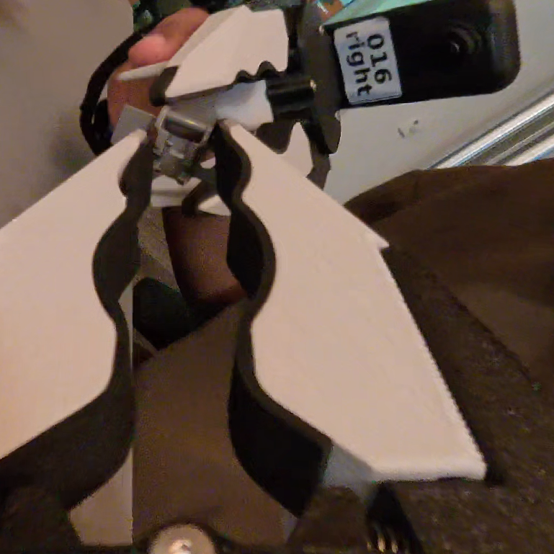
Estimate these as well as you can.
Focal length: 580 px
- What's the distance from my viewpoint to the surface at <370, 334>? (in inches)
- That's 3.3 in.
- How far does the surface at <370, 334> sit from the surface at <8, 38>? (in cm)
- Close to 35.2 cm.
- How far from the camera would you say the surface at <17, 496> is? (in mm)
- Looks like 60 mm.
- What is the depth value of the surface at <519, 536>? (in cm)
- The surface at <519, 536> sits about 6.7 cm away.
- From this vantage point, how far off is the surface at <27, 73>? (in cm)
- Maybe 33.6 cm.
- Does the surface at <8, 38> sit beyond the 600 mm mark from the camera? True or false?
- False.
